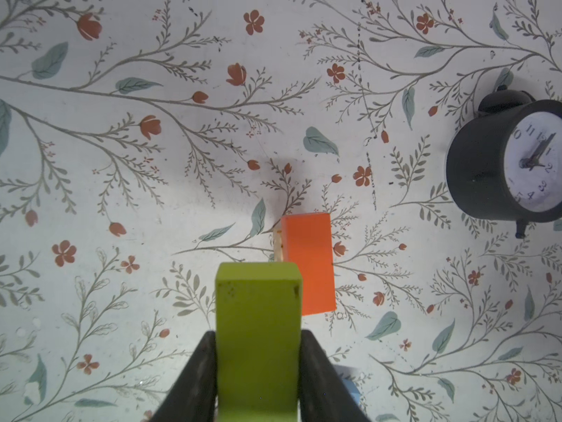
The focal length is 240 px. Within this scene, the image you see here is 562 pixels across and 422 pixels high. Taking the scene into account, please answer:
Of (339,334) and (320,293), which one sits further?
(339,334)

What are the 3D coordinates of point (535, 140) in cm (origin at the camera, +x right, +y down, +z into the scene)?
(19.9, -5.2, 20.5)

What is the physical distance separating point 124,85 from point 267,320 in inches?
7.10

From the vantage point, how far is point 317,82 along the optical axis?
0.194 meters

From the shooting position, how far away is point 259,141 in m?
0.186

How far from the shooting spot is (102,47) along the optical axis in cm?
15.7

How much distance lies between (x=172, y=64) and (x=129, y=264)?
14.3 cm

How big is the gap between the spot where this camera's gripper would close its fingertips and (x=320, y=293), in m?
0.070

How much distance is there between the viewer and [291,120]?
0.627ft

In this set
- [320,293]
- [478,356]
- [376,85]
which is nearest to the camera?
[320,293]

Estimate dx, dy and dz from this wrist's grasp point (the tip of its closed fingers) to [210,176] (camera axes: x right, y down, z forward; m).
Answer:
(-0.046, -0.075, 0.085)

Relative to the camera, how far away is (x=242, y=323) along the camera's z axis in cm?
8.1

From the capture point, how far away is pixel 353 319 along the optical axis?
213mm

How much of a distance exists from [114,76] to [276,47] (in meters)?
0.122

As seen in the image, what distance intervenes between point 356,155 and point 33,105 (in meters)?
0.242

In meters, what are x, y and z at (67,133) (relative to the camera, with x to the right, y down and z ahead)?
(-0.151, -0.052, 0.155)

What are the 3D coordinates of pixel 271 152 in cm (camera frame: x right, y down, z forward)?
(-0.9, -4.3, 18.9)

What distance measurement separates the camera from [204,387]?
68mm

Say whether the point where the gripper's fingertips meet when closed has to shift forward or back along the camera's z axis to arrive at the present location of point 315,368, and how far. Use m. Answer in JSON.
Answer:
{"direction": "back", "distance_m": 0.021}

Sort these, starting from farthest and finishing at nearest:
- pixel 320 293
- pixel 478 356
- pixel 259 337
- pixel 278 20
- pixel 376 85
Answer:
pixel 478 356 > pixel 376 85 > pixel 278 20 > pixel 320 293 > pixel 259 337

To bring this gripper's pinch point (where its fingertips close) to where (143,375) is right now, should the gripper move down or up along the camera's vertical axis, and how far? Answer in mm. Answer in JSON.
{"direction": "down", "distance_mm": 69}

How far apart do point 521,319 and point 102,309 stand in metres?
0.375

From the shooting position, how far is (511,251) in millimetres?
246

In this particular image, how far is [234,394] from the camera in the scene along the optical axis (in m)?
0.084

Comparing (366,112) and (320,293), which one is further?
(366,112)

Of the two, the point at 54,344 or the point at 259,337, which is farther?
the point at 54,344

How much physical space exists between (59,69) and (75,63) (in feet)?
0.037
